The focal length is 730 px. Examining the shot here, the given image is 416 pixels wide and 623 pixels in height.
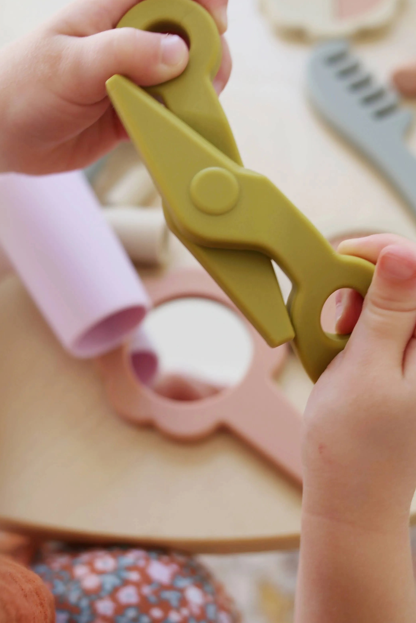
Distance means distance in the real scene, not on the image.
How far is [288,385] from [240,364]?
0.19 ft

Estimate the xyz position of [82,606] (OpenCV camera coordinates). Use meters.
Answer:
(-0.07, 0.17, 0.42)

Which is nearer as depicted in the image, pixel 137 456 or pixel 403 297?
pixel 403 297

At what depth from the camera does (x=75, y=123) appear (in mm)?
369

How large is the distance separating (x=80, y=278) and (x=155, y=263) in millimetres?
57

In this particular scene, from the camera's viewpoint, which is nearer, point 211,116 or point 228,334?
point 211,116

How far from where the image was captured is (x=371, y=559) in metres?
0.30

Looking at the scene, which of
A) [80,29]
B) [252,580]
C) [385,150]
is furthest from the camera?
[252,580]

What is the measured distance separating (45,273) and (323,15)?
11.6 inches

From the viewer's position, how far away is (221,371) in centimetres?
51

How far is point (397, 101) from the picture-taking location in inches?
19.9

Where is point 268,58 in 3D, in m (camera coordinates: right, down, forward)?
(0.04, -0.18, 0.54)

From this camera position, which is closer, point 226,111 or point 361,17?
point 226,111

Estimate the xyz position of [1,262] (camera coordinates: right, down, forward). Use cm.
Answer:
(-13, -3, 45)

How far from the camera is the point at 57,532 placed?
1.26ft

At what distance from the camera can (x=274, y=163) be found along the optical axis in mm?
483

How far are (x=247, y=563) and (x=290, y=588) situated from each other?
0.17 feet

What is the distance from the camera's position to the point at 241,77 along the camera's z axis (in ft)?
1.68

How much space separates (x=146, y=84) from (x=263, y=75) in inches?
9.7

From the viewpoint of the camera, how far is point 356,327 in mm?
290

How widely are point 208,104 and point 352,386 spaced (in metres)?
0.13

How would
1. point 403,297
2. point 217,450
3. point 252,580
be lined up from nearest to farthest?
point 403,297, point 217,450, point 252,580

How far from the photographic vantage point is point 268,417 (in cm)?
40
